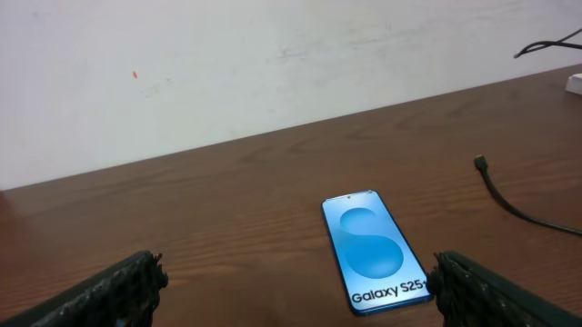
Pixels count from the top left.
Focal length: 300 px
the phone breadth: 7.4 cm
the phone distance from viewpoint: 27.6 cm
